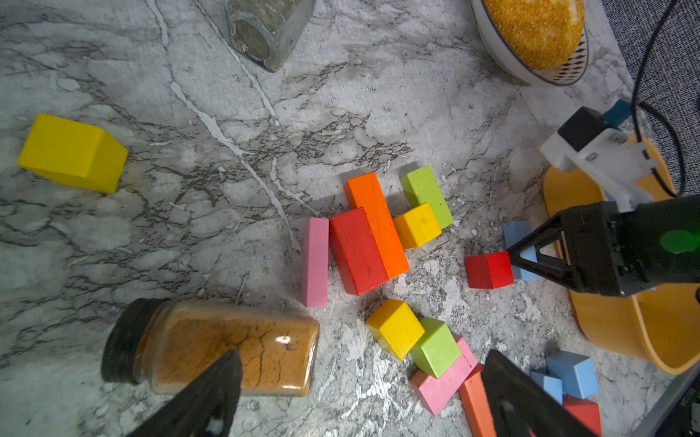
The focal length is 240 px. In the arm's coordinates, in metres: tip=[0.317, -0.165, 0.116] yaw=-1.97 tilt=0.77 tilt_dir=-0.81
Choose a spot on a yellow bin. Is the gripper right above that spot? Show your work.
Yellow bin: at (621, 330)
Spot straight below the gripper: (320, 331)
Error right in the picture: about 0.310 m
Error up in the picture: about -0.018 m
Picture right, in the arm's axes = (cos(yaw), sin(yaw)) = (cos(-1.97), sin(-1.97)) = (-0.389, -0.921)
Picture up, in the arm's axes = (-sin(yaw), cos(yaw)) = (0.921, -0.389)
Move = error right * picture right + error up * picture up = 0.310 * (-0.389, -0.921) + (-0.018) * (0.921, -0.389) = (-0.137, -0.279) m
New position = tip + move = (0.317, -0.165) + (-0.137, -0.279) = (0.180, -0.444) m
Length of the move = sqrt((-0.137)^2 + (-0.279)^2) = 0.311 m
Lined up (within 0.02 m)? 0.311 >= 0.02, so no
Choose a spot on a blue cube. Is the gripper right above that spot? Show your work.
Blue cube: at (570, 366)
Spot straight below the gripper: (320, 331)
Error right in the picture: about 0.258 m
Error up in the picture: about -0.050 m
Picture right, in the arm's axes = (cos(yaw), sin(yaw)) = (cos(-1.97), sin(-1.97)) = (-0.389, -0.921)
Picture up, in the arm's axes = (-sin(yaw), cos(yaw)) = (0.921, -0.389)
Move = error right * picture right + error up * picture up = 0.258 * (-0.389, -0.921) + (-0.050) * (0.921, -0.389) = (-0.146, -0.218) m
New position = tip + move = (0.317, -0.165) + (-0.146, -0.218) = (0.171, -0.383) m
Length of the move = sqrt((-0.146)^2 + (-0.218)^2) = 0.262 m
Lined up (within 0.02 m)? 0.262 >= 0.02, so no
